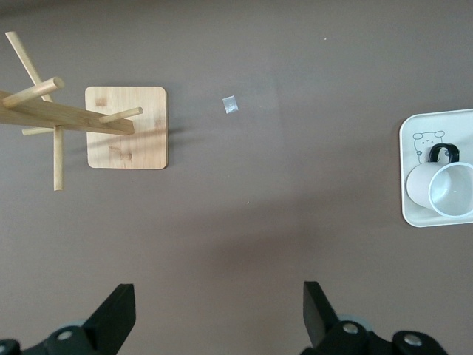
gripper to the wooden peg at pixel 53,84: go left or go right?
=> Measured against the claw, the wooden peg at pixel 53,84 lies left.
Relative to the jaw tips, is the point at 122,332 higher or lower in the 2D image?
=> In the 2D image, the point at 122,332 appears lower than the jaw tips.
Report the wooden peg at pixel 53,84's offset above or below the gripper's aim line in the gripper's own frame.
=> The up/down offset of the wooden peg at pixel 53,84 from the tool axis, in the gripper's frame, is 5.3 inches up.
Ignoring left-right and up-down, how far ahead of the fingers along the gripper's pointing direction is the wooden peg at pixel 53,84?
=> Measured along the approach axis, the fingertips are short of the wooden peg at pixel 53,84 by 3.3 inches.
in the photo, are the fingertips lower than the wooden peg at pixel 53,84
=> Yes.
